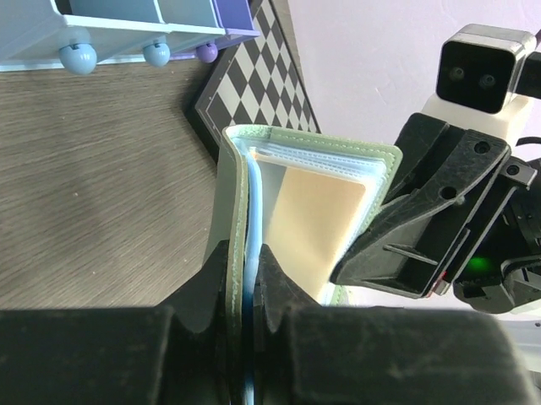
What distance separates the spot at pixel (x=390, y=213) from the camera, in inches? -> The spot at pixel (x=390, y=213) sits about 7.6 inches away.
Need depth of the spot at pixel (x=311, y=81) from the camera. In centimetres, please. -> It's roughly 74.2 centimetres from the lens.
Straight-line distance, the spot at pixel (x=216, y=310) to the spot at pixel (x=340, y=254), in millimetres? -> Looks like 103 millimetres.
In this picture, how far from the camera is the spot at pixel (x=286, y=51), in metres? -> Approximately 0.581 metres.
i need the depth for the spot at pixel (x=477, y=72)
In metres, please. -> 0.220 metres or so.
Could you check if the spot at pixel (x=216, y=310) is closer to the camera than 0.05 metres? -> nope
